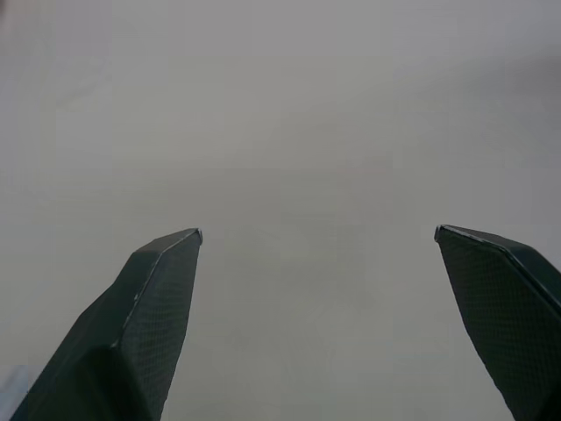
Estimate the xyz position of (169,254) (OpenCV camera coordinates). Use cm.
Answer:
(-2.4, 1.0, 7.5)

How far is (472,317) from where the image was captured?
82 millimetres

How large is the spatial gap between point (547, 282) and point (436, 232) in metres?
0.039

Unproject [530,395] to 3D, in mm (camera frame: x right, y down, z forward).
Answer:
(47, 35, 63)

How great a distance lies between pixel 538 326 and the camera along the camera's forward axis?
0.061 meters

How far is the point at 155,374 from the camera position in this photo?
0.211 feet

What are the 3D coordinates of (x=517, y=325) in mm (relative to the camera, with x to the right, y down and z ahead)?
(46, 23, 66)

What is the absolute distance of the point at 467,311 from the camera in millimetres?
85

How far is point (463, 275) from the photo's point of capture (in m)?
0.087

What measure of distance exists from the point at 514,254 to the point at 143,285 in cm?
7.3

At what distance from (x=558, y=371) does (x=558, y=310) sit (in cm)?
1.0

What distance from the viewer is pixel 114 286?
62 mm

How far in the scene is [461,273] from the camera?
87 mm

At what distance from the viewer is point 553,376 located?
0.058m

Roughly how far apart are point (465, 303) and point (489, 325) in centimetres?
1.1

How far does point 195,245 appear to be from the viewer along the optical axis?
94 millimetres

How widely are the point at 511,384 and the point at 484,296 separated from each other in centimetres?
1.8
